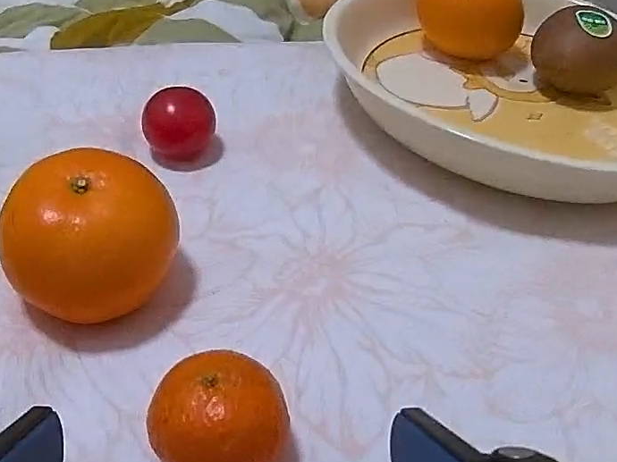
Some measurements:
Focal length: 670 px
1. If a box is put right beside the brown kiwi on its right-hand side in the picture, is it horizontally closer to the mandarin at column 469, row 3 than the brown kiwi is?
No
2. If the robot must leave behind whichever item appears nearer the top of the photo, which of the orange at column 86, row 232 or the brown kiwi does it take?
The orange
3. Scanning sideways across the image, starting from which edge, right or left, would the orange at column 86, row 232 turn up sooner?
Left
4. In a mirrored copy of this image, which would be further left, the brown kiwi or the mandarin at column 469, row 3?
The brown kiwi
